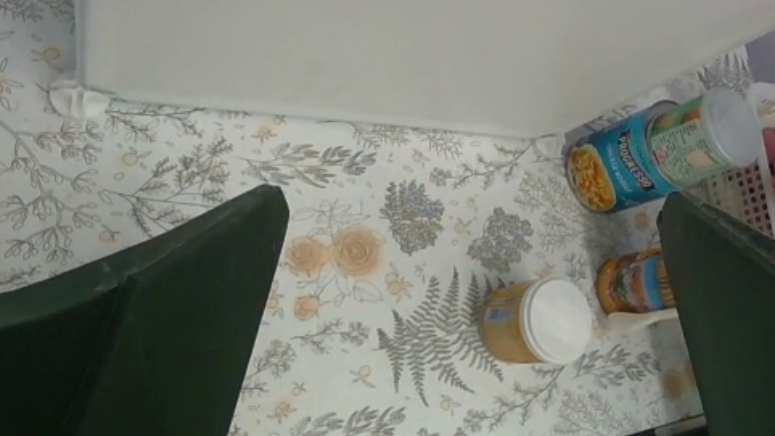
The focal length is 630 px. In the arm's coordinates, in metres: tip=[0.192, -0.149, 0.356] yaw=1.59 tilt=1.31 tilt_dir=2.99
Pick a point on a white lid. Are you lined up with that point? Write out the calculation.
White lid: pixel (553, 308)
Going straight down, the gripper lands at: (205, 319)
Error right in the picture ≈ 0.238 m
Error up in the picture ≈ 0.013 m
Picture right, in the arm's axes = (cos(yaw), sin(yaw)) = (cos(1.59), sin(1.59)) = (-0.019, 1.000)
Picture up, in the arm's axes = (-sin(yaw), cos(yaw)) = (-1.000, -0.019)
Move = error right * picture right + error up * picture up = 0.238 * (-0.019, 1.000) + 0.013 * (-1.000, -0.019) = (-0.018, 0.238) m
Goal = tip + move = (0.192, -0.149) + (-0.018, 0.238) = (0.174, 0.089) m
Distance to move = sqrt((-0.018)^2 + 0.238^2) = 0.239 m
Lined up (within 0.02 m)? 0.239 >= 0.02, so no
